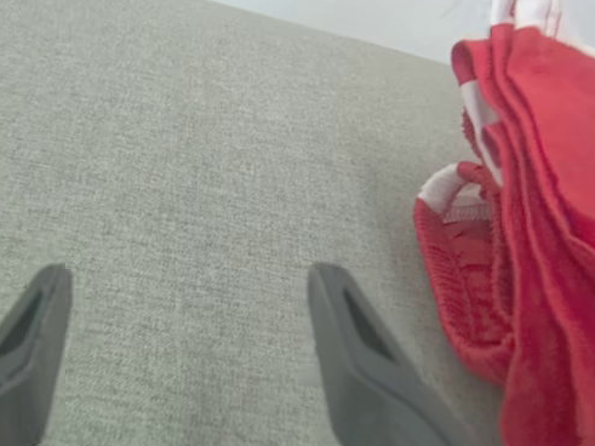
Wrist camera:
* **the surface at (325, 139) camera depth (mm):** 284
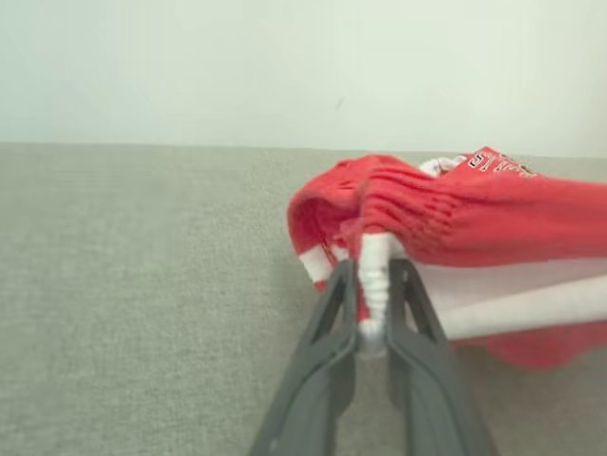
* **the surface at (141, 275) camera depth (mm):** 253
